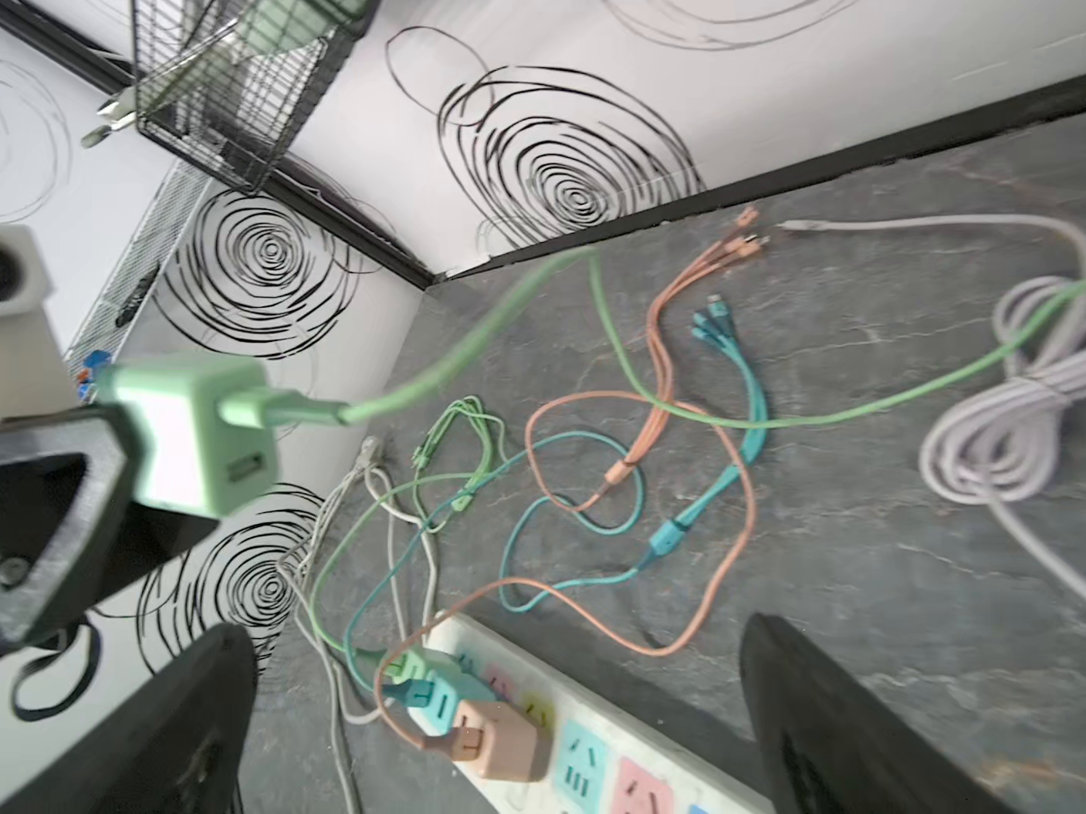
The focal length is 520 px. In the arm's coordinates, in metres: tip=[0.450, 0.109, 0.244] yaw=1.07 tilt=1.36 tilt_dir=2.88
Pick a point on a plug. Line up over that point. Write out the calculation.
Plug: pixel (515, 751)
Where the gripper would land: (928, 777)
Error right in the image ≈ -0.184 m
Error up in the image ≈ 0.026 m
Image right, in the arm's axes = (cos(yaw), sin(yaw)) = (cos(1.07), sin(1.07)) = (0.480, 0.877)
Image up, in the arm's axes = (-sin(yaw), cos(yaw)) = (-0.877, 0.480)
Move = error right × image right + error up × image up = -0.184 × (0.480, 0.877) + 0.026 × (-0.877, 0.480) = (-0.111, -0.149) m
Goal = tip + move = (0.450, 0.109) + (-0.111, -0.149) = (0.339, -0.040) m
Length of the move = √((-0.111)² + (-0.149)²) = 0.186 m
Lined up to begin with (within 0.02 m)? 0.186 ≥ 0.02, so no
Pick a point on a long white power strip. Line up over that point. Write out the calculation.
Long white power strip: pixel (617, 770)
Where the gripper would land: (928, 777)
Error right in the image ≈ -0.132 m
Error up in the image ≈ 0.014 m
Image right, in the arm's axes = (cos(yaw), sin(yaw)) = (cos(1.07), sin(1.07)) = (0.480, 0.877)
Image up, in the arm's axes = (-sin(yaw), cos(yaw)) = (-0.877, 0.480)
Move = error right × image right + error up × image up = -0.132 × (0.480, 0.877) + 0.014 × (-0.877, 0.480) = (-0.076, -0.109) m
Goal = tip + move = (0.450, 0.109) + (-0.076, -0.109) = (0.374, 0.000) m
Length of the move = √((-0.076)² + (-0.109)²) = 0.133 m
Lined up to begin with (within 0.02 m)? 0.133 ≥ 0.02, so no
